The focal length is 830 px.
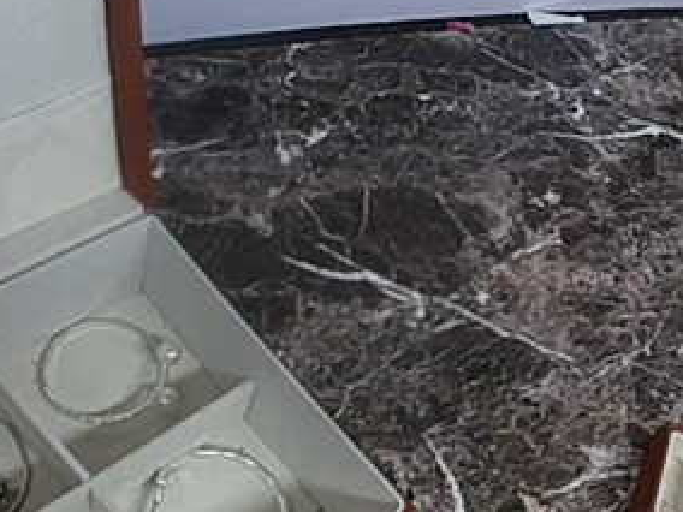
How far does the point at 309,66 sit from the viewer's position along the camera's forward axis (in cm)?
54.2

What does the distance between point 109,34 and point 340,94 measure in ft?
0.790

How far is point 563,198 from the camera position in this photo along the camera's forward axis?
20.81 inches

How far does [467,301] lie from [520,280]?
0.042 metres

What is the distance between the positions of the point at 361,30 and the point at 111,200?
0.296m

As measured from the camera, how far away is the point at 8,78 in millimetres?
288

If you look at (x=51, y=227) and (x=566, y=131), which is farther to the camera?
(x=566, y=131)

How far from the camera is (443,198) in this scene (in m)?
0.497

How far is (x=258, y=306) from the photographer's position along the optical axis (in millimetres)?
413

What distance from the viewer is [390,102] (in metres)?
0.542

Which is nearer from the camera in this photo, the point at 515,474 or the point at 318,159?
the point at 515,474

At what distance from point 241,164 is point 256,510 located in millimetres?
208

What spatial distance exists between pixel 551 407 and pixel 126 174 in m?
0.246

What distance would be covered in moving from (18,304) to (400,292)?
0.204 metres

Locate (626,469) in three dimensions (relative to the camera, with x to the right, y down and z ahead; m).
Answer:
(0.150, 0.114, 0.410)

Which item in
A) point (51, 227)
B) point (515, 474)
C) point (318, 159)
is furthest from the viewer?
point (318, 159)

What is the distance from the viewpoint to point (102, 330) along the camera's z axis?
37.2 cm

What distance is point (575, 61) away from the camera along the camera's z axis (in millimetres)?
641

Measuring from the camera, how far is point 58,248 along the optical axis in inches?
12.91

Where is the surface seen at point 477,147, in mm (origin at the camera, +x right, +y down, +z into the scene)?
(90, -71, 537)

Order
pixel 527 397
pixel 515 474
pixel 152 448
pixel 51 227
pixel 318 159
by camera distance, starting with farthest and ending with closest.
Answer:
pixel 318 159, pixel 527 397, pixel 515 474, pixel 51 227, pixel 152 448

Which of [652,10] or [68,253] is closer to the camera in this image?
[68,253]

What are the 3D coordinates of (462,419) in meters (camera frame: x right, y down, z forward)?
(0.060, 0.082, 0.405)
